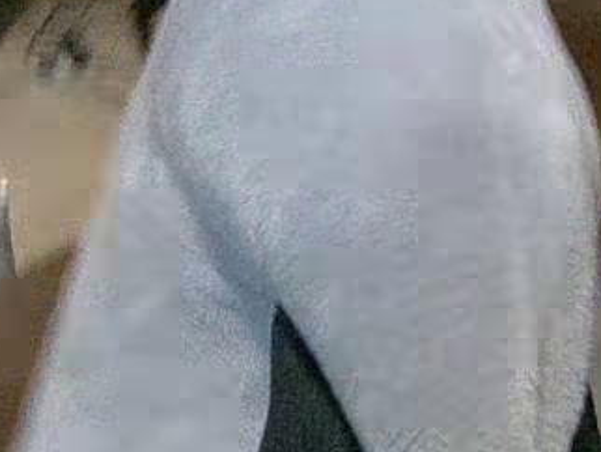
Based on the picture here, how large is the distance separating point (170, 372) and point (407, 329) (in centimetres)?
5.8

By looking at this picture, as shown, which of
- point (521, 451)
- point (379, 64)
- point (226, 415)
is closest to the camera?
point (521, 451)

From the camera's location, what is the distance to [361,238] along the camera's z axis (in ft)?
0.225

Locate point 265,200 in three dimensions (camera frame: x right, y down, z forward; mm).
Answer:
(-3, -3, 80)

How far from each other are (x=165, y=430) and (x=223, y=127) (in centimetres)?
4.5

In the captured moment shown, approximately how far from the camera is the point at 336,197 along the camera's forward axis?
7.4 centimetres

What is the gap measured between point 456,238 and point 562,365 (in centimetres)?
1.4

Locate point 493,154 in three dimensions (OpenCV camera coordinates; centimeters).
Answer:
(1.8, -0.7, 7.0)

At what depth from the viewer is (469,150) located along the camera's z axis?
71 millimetres

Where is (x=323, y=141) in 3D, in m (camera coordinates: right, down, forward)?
(0.003, -0.009, 0.080)

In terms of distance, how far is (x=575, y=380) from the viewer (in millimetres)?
60

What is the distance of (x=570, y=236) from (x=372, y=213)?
0.060 ft

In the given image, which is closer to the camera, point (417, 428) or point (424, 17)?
point (417, 428)

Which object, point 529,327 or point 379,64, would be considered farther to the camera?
point 379,64

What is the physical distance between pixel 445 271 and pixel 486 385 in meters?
0.010

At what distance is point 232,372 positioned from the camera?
104 millimetres

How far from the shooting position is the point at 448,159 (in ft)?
0.235

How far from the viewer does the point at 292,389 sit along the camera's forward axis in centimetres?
6.4

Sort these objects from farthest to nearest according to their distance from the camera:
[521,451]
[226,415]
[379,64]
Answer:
1. [226,415]
2. [379,64]
3. [521,451]

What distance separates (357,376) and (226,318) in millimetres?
44

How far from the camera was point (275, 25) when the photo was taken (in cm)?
10.1

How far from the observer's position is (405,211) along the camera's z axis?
0.069m
